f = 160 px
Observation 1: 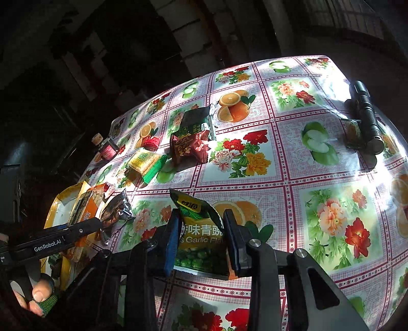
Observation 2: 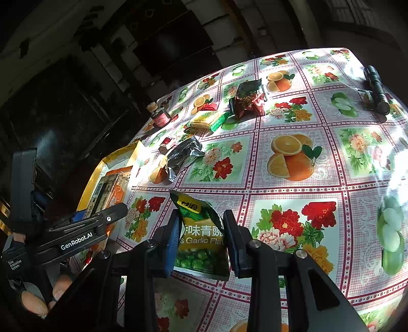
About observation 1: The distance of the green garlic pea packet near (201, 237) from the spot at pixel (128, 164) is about 26.6 centimeters.
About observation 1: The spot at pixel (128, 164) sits 30.9 centimeters from the camera.
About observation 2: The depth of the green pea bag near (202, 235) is 10.3 centimeters.
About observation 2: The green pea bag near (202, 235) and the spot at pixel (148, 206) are 18.9 centimeters apart.
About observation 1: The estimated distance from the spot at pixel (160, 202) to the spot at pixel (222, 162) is 10.7 centimeters.
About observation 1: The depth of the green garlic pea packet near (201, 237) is 10.2 centimeters.
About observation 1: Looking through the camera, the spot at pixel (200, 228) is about 10.5 centimeters away.
